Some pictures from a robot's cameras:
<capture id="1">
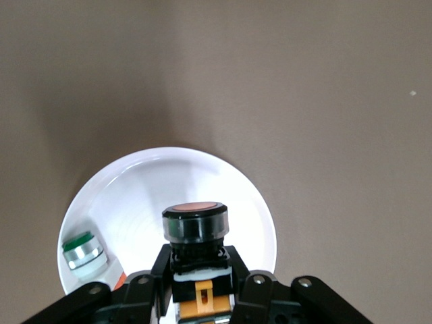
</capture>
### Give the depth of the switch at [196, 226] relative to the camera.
123 millimetres.

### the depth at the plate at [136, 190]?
220 millimetres.

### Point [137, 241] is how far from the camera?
227 millimetres.

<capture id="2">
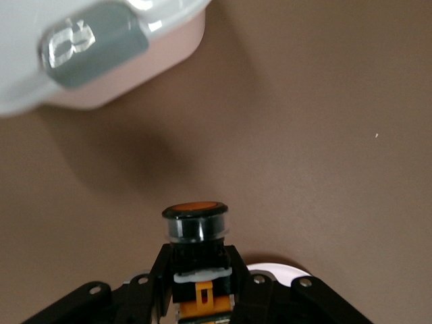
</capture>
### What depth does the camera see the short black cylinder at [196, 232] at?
121 millimetres.

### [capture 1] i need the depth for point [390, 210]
260 millimetres.

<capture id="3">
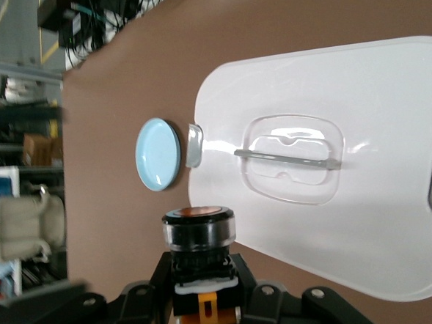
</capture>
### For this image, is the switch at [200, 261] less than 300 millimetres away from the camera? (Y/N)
Y.

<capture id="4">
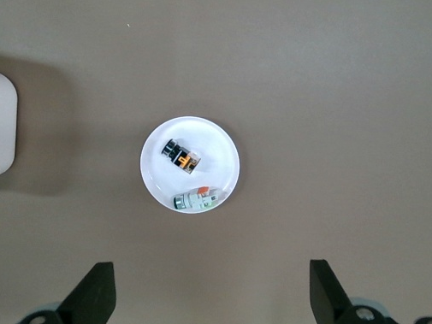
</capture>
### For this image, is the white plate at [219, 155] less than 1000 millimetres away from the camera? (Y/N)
Y.

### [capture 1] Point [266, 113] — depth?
236 millimetres.

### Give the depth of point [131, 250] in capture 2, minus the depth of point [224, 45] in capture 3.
-258 millimetres.

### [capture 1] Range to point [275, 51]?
231 millimetres.

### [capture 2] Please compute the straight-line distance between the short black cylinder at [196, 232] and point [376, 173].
281 millimetres.

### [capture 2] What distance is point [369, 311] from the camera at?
323 millimetres.

